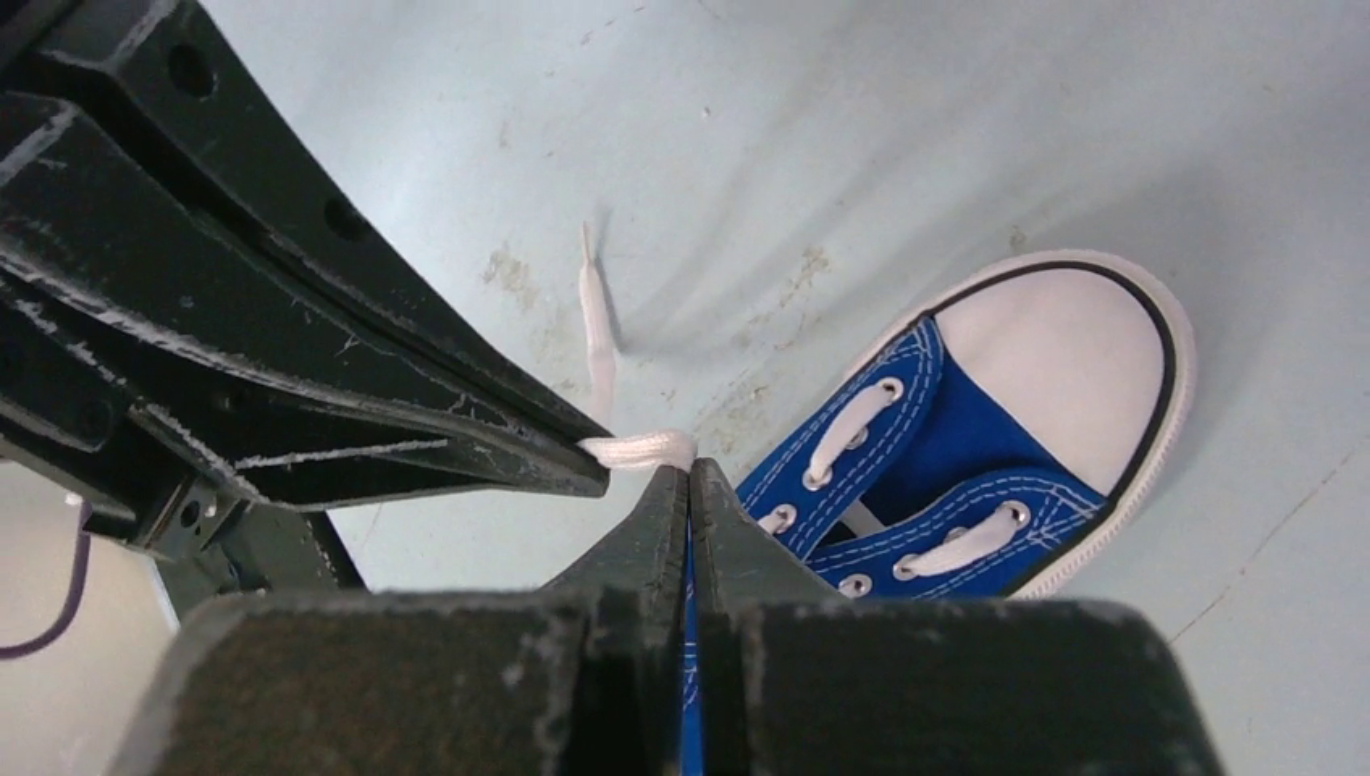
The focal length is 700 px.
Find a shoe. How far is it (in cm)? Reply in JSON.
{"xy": [958, 480], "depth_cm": 20.0}
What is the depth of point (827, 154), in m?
0.27
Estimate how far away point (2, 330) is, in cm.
10.0
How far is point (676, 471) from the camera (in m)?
0.13
